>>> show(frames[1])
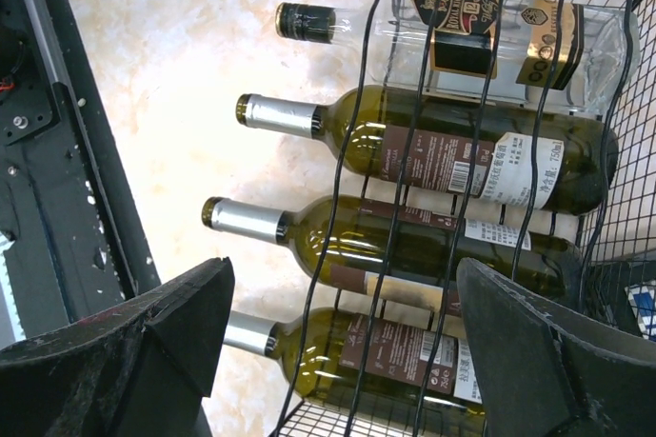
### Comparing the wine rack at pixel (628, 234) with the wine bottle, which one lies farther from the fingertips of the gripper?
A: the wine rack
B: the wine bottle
A

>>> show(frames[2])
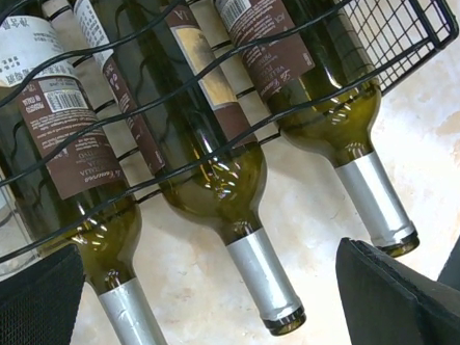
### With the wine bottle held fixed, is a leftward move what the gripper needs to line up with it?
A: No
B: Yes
B

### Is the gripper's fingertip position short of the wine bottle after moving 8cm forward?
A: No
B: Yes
B

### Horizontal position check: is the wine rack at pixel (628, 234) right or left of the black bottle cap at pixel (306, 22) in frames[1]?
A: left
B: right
B

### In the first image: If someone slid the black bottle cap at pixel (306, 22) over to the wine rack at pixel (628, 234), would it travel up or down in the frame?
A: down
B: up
A

